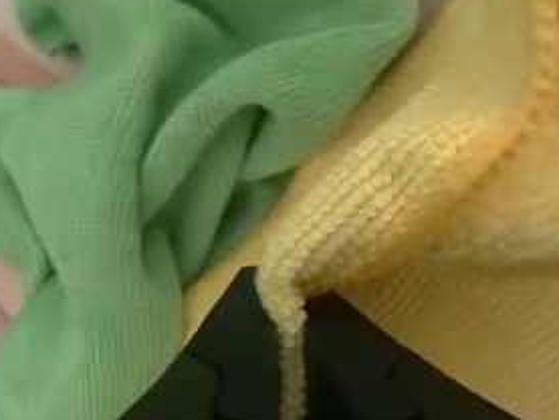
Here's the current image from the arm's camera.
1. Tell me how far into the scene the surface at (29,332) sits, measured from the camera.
Depth: 22.5 centimetres.
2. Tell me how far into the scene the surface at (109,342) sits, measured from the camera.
Depth: 18.3 centimetres.
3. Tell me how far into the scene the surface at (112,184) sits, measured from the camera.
Depth: 17.8 centimetres.
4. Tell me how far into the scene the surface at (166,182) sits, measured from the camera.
Depth: 18.0 centimetres.
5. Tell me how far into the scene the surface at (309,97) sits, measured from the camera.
Depth: 17.0 centimetres.
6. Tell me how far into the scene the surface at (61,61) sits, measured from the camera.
Depth: 26.4 centimetres.
